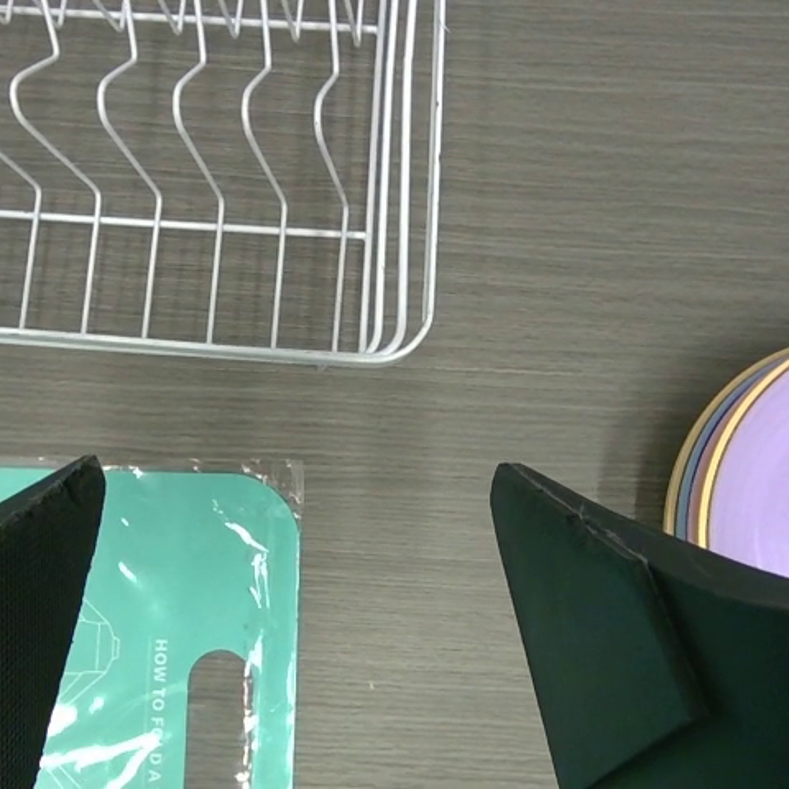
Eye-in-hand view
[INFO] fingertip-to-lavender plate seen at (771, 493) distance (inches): 10
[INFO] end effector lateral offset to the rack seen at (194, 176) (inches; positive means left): +2
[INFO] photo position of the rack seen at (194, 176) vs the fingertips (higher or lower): higher
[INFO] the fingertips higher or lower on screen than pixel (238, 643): higher
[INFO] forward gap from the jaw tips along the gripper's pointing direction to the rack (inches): 9
